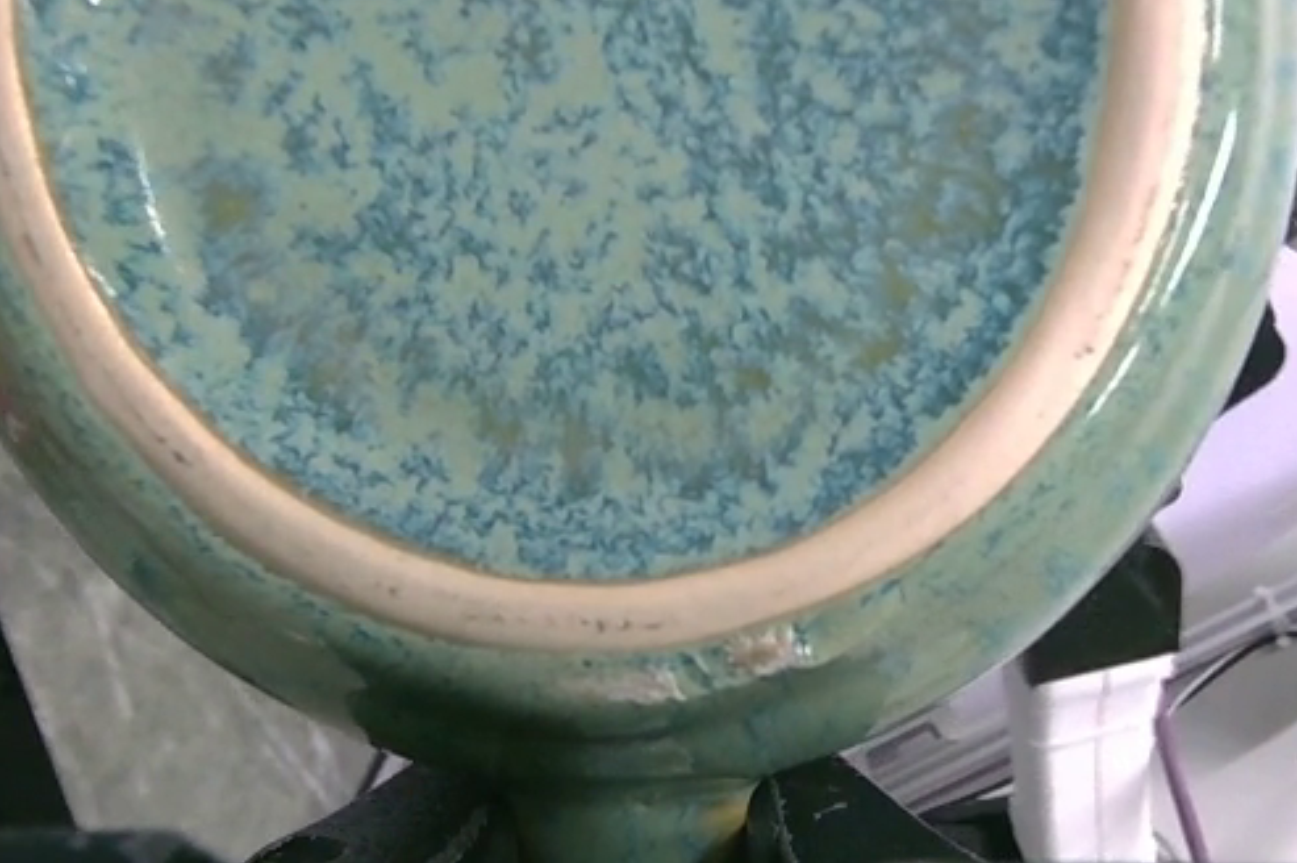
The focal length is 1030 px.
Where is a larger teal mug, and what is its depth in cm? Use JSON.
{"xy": [606, 340], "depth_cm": 7.2}
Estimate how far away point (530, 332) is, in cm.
7.2
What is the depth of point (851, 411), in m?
0.07
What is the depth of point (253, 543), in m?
0.07
